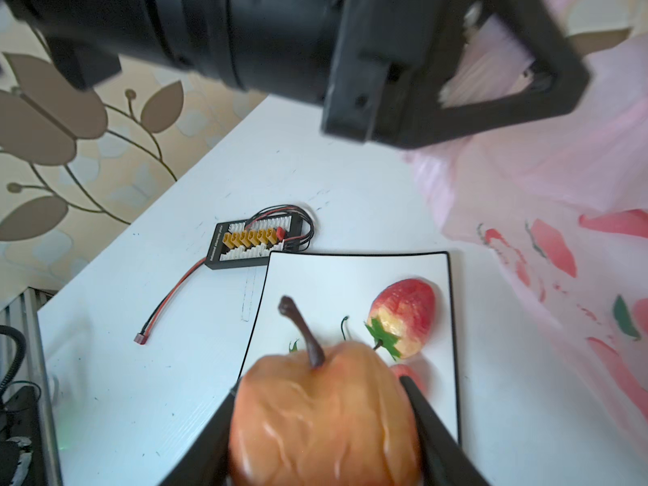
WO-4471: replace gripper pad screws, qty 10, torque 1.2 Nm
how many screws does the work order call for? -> 10 screws
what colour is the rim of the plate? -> The plate's rim is black.
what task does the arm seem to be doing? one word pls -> Grasping
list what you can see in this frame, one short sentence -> An orange pumpkin-like fruit in a gripper, a white plate with strawberries, a small board with wires, and a pink plastic bag on a white table.
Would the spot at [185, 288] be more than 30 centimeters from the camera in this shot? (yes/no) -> yes
